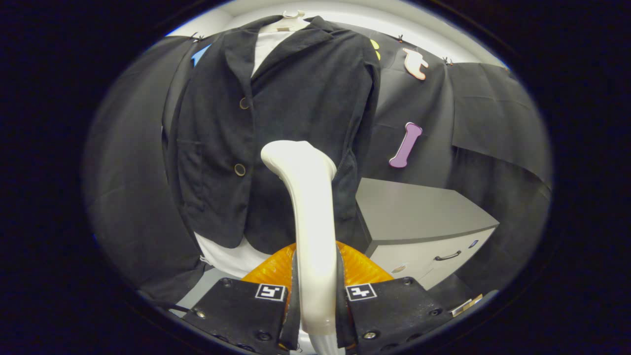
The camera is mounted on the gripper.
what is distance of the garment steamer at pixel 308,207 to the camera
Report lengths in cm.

~12.1 centimeters.

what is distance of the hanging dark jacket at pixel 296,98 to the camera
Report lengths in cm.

~22.5 centimeters.

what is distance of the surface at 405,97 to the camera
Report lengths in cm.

~64.1 centimeters.

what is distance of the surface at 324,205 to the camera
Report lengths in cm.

~12.5 centimeters.

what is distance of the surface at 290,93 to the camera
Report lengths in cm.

~22.2 centimeters.

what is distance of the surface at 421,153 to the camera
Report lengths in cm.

~75.8 centimeters.

